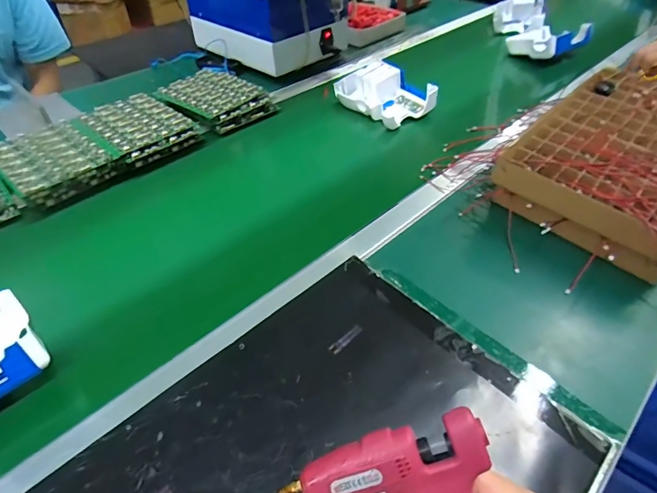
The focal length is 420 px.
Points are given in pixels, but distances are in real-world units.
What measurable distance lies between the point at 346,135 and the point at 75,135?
1.918 ft

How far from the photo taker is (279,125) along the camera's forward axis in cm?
108.5

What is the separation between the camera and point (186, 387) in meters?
0.442

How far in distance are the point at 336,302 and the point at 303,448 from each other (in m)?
0.176

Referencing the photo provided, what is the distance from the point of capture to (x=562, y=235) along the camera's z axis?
60.5 cm

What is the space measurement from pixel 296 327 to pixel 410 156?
0.622 metres

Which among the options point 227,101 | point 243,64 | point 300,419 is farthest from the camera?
point 243,64

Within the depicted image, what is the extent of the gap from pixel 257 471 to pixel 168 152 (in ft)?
1.857

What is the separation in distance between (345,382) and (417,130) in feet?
1.953

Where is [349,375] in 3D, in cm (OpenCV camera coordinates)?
(2.2, 13.9, 45.2)

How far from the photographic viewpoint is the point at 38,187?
62.7cm

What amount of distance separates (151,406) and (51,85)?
1028mm

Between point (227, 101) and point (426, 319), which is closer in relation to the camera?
point (426, 319)

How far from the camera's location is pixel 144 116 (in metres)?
0.778

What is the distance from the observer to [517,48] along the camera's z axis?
1084 millimetres

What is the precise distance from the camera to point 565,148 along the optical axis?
0.631 meters

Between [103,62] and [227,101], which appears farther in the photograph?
[103,62]

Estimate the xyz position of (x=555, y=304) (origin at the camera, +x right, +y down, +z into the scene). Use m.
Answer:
(0.294, 0.075, 0.544)

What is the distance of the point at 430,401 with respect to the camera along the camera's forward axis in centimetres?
43.9

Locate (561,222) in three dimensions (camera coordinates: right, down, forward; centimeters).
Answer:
(32.8, -3.4, 59.1)

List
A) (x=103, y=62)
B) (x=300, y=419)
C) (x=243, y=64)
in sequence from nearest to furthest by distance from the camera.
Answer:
(x=300, y=419) → (x=243, y=64) → (x=103, y=62)

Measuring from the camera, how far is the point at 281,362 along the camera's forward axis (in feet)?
1.514

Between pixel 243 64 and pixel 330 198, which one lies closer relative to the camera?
pixel 243 64
